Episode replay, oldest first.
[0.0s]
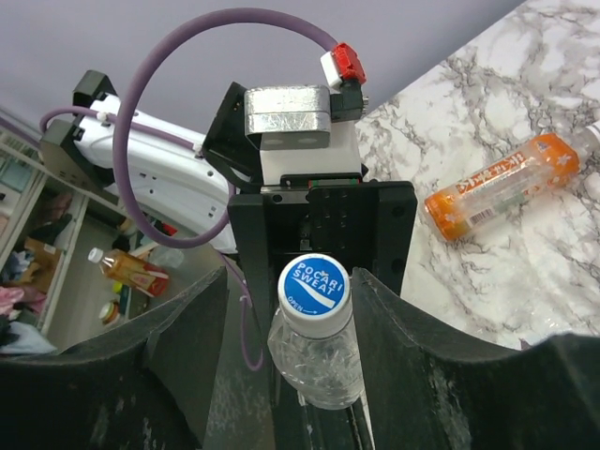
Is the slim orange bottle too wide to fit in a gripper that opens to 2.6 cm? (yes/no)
Yes.
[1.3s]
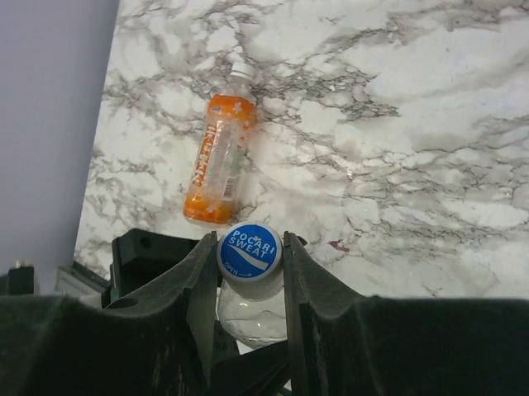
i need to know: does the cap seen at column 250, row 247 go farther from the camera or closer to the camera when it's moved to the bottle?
Farther.
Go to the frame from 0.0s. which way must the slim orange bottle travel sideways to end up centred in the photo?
Right.
